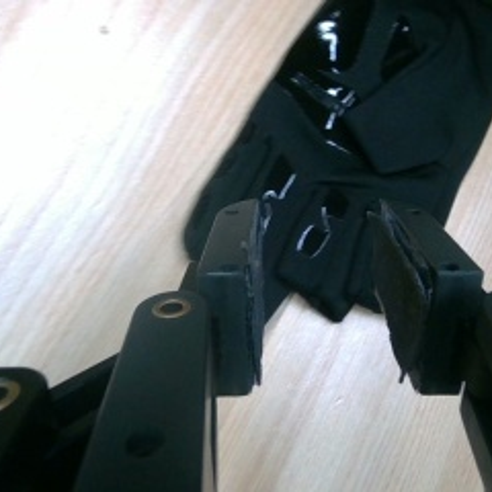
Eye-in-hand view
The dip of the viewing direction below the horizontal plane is 74°.
